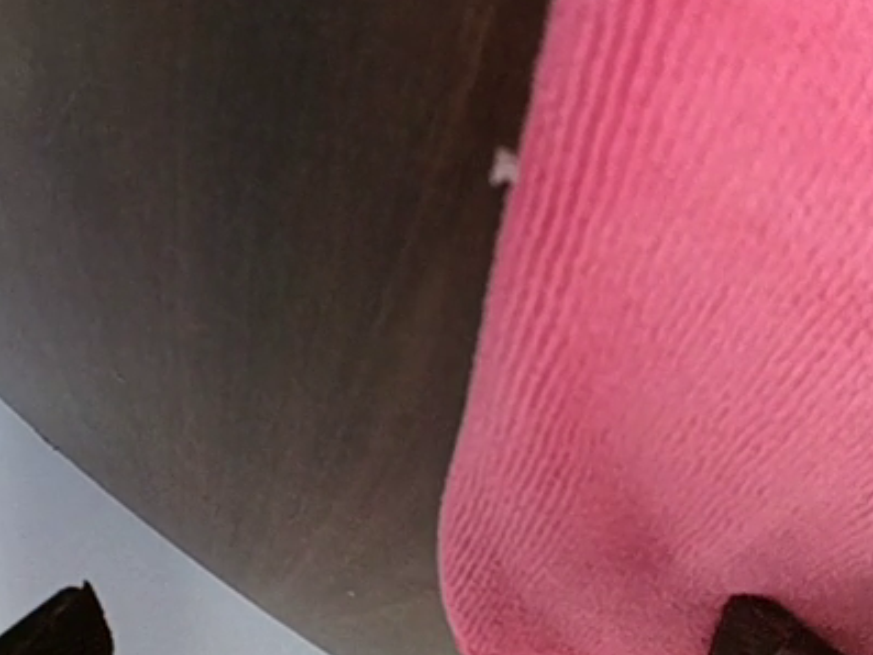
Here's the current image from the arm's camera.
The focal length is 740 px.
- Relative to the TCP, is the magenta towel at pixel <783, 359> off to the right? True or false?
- true
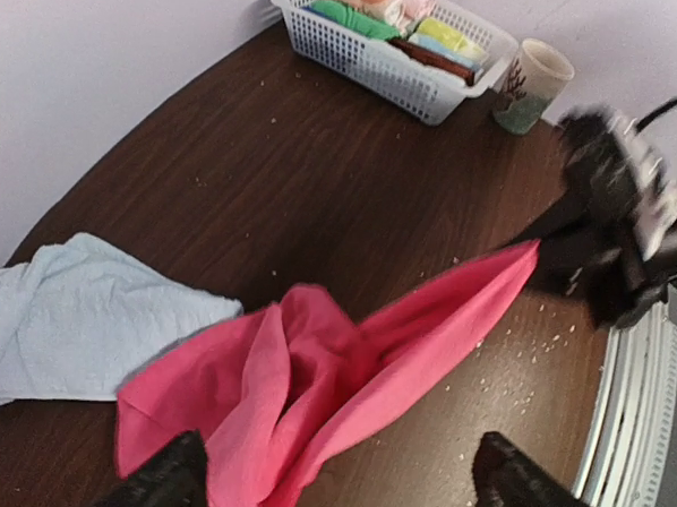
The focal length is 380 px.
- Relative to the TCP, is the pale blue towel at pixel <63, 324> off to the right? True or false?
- false
